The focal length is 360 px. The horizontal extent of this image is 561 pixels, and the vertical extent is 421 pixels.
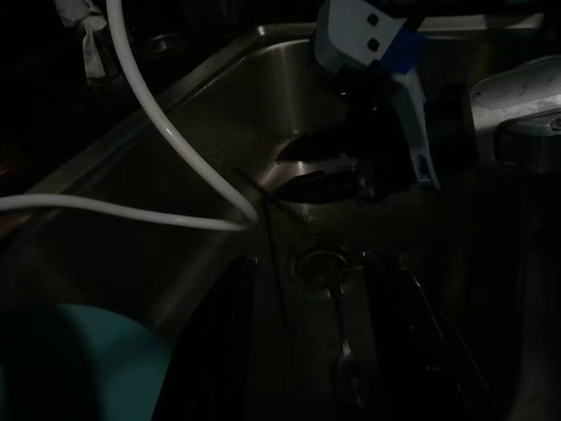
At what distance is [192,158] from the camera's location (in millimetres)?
199

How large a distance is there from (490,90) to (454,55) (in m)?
0.278

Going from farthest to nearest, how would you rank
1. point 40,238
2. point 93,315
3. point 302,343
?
point 302,343, point 40,238, point 93,315

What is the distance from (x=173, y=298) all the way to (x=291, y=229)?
0.171 metres

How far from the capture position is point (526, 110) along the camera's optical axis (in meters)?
0.190

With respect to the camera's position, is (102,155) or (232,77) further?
(232,77)

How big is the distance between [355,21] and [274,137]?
35.8 centimetres

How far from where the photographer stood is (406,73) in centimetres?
18.4

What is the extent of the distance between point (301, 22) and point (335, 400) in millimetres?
466

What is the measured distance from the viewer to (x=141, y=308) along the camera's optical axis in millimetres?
367

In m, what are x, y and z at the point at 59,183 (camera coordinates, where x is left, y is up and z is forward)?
(0.183, 0.021, 0.291)

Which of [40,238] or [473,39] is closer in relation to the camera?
[40,238]

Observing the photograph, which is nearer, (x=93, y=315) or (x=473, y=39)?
(x=93, y=315)

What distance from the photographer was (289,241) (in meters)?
0.464

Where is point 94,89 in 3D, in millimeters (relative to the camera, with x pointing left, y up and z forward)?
(199, 126, 373)

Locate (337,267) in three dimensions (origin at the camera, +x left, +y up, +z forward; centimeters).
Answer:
(-6.5, -6.9, 43.2)

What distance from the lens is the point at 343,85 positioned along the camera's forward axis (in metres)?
0.205

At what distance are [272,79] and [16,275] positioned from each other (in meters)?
0.376

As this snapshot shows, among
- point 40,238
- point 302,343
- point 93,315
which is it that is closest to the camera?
point 93,315

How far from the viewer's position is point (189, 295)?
1.336ft

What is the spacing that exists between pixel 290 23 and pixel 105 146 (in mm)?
315

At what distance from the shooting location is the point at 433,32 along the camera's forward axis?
43.6 cm

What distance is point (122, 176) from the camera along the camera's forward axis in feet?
1.105
